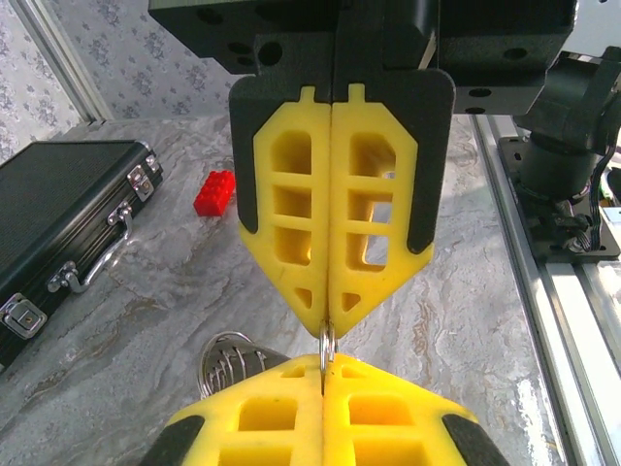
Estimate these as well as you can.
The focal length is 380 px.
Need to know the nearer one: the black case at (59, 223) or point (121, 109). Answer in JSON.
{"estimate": "black case at (59, 223)"}
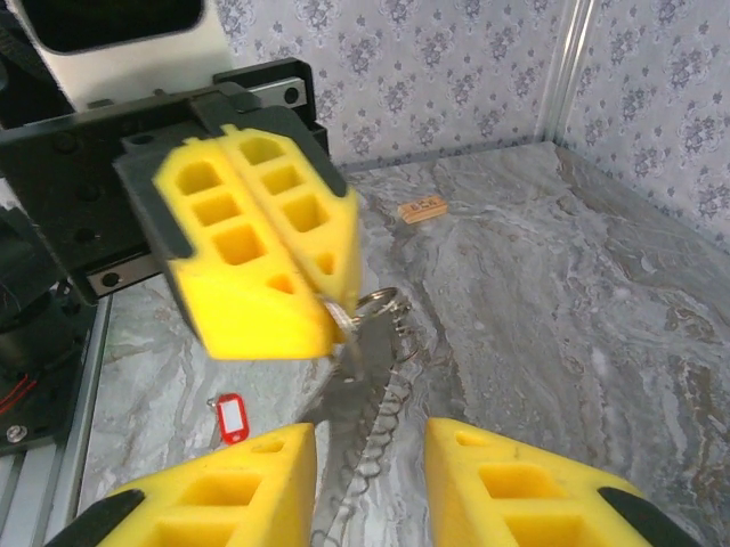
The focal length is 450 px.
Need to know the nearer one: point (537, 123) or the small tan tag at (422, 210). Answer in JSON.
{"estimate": "small tan tag at (422, 210)"}
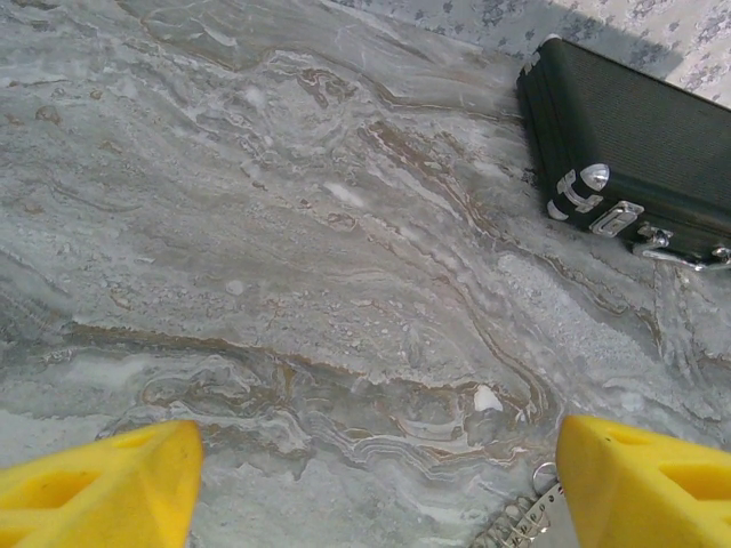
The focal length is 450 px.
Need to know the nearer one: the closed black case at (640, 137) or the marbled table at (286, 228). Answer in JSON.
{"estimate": "marbled table"}
